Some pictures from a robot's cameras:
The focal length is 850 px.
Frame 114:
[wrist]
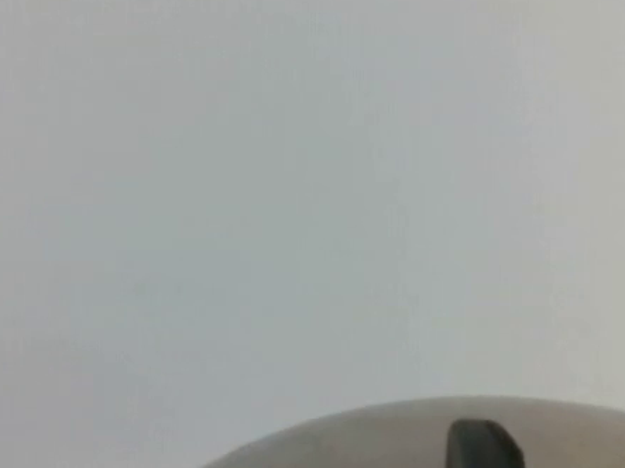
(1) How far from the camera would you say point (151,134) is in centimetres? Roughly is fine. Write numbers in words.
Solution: Thirty-one centimetres
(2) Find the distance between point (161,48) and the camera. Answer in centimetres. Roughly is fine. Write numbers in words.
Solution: Thirty centimetres
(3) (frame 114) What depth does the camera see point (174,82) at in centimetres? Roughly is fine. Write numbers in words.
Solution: Thirty-one centimetres
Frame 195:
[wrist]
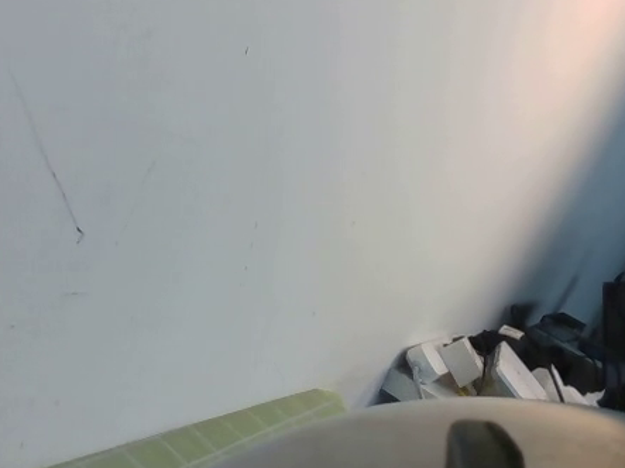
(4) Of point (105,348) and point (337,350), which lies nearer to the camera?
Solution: Point (105,348)
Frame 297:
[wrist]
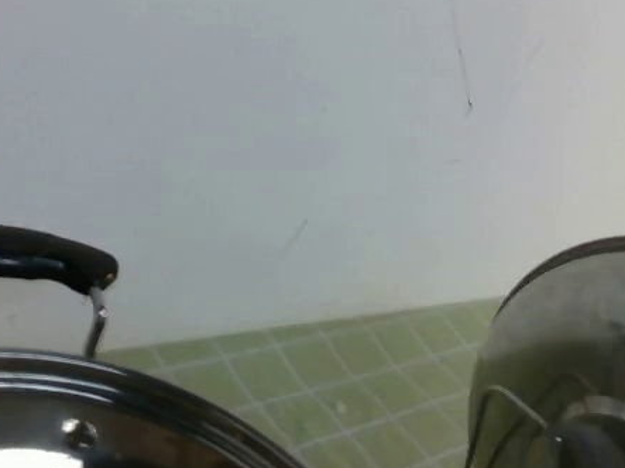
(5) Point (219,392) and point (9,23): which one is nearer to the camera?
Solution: Point (9,23)
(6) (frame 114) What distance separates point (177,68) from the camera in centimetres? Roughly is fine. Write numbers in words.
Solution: Thirty centimetres
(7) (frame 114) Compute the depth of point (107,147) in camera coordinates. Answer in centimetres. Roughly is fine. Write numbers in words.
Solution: Thirty centimetres
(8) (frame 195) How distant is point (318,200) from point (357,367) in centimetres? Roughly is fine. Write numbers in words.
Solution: Thirty-three centimetres
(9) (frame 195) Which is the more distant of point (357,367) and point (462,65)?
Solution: Point (357,367)
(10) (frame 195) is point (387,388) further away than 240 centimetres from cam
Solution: No
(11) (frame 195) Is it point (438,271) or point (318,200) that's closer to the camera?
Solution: Point (318,200)
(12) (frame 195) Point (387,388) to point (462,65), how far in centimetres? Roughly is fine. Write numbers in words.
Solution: Fifty centimetres
